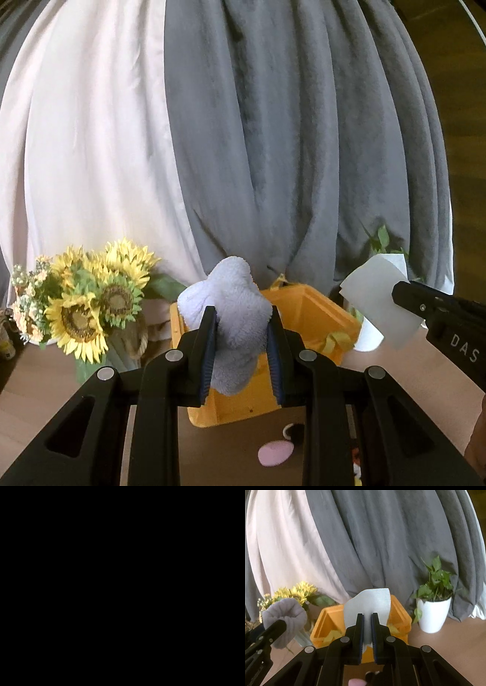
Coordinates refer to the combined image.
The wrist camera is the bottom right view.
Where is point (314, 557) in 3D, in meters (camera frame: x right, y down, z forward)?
(-0.215, -0.124, 0.444)

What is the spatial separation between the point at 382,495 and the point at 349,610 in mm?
389

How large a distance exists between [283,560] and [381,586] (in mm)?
468

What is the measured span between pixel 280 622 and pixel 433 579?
1.249 ft

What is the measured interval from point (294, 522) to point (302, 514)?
0.246ft

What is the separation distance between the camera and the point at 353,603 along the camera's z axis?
5.56 inches

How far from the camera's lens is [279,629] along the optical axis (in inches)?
4.19

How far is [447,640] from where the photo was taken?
317 mm

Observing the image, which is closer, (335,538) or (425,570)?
(335,538)

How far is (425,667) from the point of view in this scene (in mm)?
54

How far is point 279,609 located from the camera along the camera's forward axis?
0.13 metres

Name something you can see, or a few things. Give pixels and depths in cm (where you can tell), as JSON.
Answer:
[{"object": "grey cloth", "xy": [294, 624], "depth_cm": 14.4}, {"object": "pink-and-black plush toy", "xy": [369, 680], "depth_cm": 24.9}, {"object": "orange basket", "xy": [400, 616], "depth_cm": 33.4}, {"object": "white potted plant", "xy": [434, 612], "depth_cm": 33.3}, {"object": "wooden table", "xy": [460, 644]}, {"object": "thin white cloth", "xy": [371, 602], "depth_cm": 13.8}]

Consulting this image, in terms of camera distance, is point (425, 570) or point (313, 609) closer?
point (425, 570)

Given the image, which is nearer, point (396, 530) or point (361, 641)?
point (361, 641)

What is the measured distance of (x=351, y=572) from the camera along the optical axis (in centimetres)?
46.0

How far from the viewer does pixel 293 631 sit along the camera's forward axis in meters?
0.14

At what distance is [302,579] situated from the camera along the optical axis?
19.14 inches

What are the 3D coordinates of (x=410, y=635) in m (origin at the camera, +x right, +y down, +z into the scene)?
(0.175, 0.186, 0.404)
